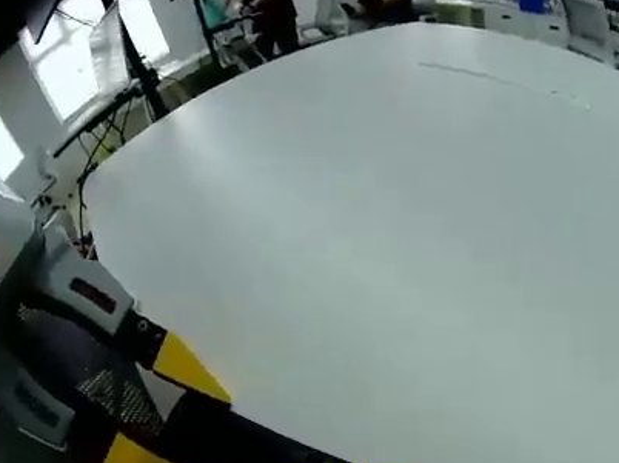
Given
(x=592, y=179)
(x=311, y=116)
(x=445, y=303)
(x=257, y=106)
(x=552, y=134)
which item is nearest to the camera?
(x=445, y=303)

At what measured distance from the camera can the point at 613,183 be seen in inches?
8.08

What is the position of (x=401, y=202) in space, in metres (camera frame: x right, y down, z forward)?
(0.069, -0.024, 0.243)

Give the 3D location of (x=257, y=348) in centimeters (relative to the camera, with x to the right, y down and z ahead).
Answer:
(-3.2, 6.8, 18.3)

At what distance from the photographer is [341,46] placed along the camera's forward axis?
0.760m

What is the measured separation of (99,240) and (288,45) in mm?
2158

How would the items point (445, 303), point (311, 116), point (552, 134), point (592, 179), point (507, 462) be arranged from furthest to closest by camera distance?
1. point (311, 116)
2. point (552, 134)
3. point (592, 179)
4. point (445, 303)
5. point (507, 462)

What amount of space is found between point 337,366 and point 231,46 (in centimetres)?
207.7

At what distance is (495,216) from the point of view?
0.209m

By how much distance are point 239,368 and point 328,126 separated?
0.293 meters

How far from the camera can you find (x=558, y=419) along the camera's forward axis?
0.336 ft

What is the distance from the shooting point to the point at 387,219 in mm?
233

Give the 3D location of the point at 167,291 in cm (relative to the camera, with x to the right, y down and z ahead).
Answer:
(-11.8, 4.3, 24.7)

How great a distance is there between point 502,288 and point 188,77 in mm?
2011

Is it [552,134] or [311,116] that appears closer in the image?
[552,134]

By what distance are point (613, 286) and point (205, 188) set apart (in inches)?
15.07

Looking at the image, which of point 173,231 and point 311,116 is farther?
point 311,116

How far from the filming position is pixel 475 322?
156 millimetres

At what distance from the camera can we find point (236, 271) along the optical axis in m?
0.237

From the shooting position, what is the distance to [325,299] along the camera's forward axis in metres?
0.196

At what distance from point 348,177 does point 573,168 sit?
0.710 ft

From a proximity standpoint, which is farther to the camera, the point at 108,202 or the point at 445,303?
the point at 108,202

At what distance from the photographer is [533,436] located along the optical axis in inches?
4.01
